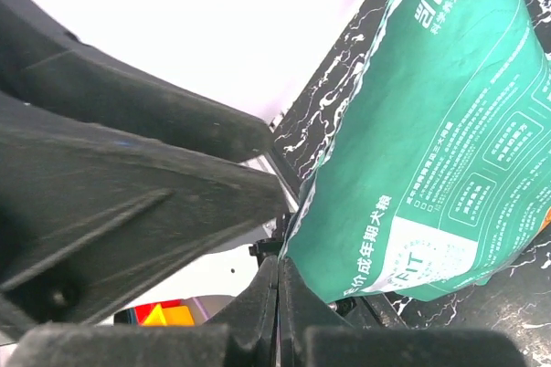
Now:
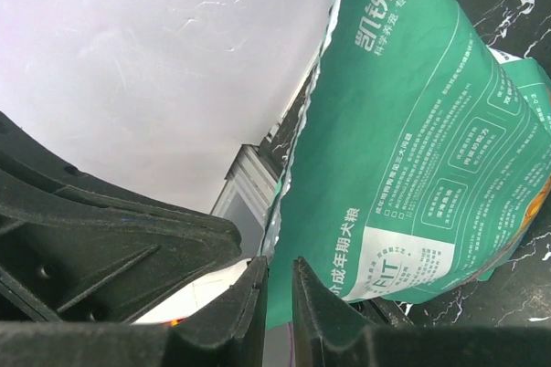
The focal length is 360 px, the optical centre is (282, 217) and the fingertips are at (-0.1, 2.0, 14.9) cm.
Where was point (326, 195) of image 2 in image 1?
[360, 180]
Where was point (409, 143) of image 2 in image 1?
[449, 133]
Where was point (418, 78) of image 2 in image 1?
[470, 63]
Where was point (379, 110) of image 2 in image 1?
[426, 94]
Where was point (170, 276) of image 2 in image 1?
[183, 239]
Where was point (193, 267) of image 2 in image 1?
[218, 228]
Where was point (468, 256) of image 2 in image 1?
[489, 256]
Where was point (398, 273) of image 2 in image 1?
[422, 267]
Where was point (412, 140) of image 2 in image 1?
[452, 129]
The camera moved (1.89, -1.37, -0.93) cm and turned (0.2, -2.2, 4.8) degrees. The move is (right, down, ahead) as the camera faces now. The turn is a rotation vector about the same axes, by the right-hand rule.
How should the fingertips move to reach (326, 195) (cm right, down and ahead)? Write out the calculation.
Same point in image 1: (360, 180)
Lens distortion: small
Without the rotation = (360, 180) rotated by (-0.2, 2.2, -4.8) degrees = (371, 174)
Parallax in x = 371 - 326 = 45 px
Pixels from centre = 371 - 282 = 89 px
Depth = (focal length × move right - pixels from centre × move ahead) / parallax = (360 × 1.89 - 89 × (-0.93)) / 45 = (680.4 - (-82.77)) / 45 = 763.17 / 45 = 17.0 cm
Right of the camera = (x - centre x) × depth / focal length = (326 - 282) × 17.0 / 360 = 2.1 cm
Down from the camera = (y - centre y) × depth / focal length = (195 - 217) × 17.0 / 360 = -1.0 cm
From the fingertips = (right, down, depth) - fingertips = (2.1, -1.0, 17.0) - (-0.1, 2.0, 14.9) = (2.2, -3.0, 2.1) cm
Would the fingertips close on that exact spot? no
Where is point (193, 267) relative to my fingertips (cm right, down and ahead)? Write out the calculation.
Same point in image 1: (218, 228)
Lens distortion: small
Without the rotation = (218, 228) rotated by (-0.2, 2.2, -4.8) degrees = (233, 234)
Parallax in x = 233 - 193 = 40 px
Pixels from centre = 233 - 282 = -49 px
Depth = (focal length × move right - pixels from centre × move ahead) / parallax = (360 × 1.89 - (-49) × (-0.93)) / 40 = (680.4 - 45.57) / 40 = 634.83 / 40 = 15.9 cm
Right of the camera = (x - centre x) × depth / focal length = (193 - 282) × 15.9 / 360 = -3.9 cm
Down from the camera = (y - centre y) × depth / focal length = (267 - 217) × 15.9 / 360 = 2.2 cm
From the fingertips = (right, down, depth) - fingertips = (-3.9, 2.2, 15.9) - (-0.1, 2.0, 14.9) = (-3.8, 0.2, 1.0) cm
Would the fingertips close on that exact spot? maybe
